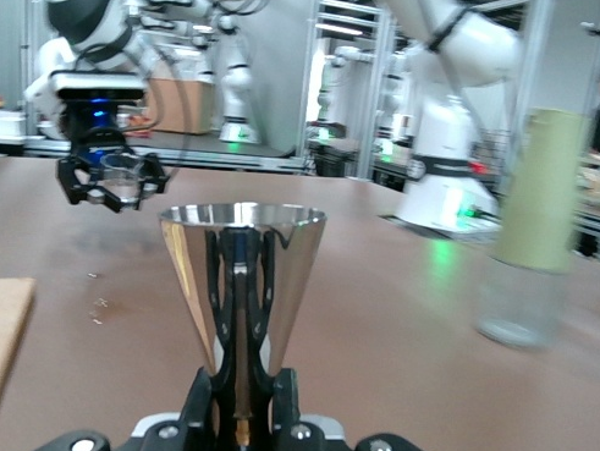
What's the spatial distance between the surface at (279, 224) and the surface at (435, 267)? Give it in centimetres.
Estimated: 66.4 centimetres.
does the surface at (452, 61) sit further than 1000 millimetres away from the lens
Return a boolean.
false
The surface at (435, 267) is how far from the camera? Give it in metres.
It's about 0.738 metres away.
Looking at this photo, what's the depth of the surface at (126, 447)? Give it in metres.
Estimated at 0.116 metres.
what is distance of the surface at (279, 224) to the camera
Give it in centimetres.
Roughly 11.2 centimetres.
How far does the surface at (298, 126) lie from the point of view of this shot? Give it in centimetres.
The depth is 229.1 centimetres.
